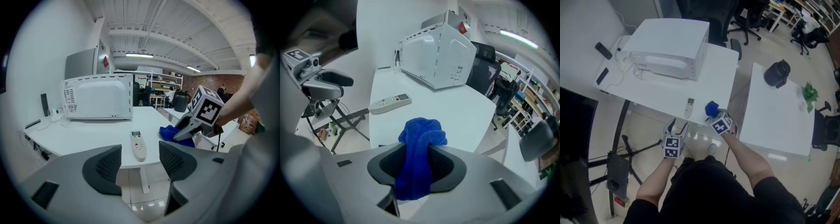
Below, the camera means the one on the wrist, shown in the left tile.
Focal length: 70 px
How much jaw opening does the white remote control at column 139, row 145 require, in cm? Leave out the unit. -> 4.3
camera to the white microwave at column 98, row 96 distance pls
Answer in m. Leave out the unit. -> 0.287
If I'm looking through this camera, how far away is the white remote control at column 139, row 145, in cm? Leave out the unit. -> 20.2
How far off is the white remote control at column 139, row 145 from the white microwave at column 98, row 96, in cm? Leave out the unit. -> 28.4
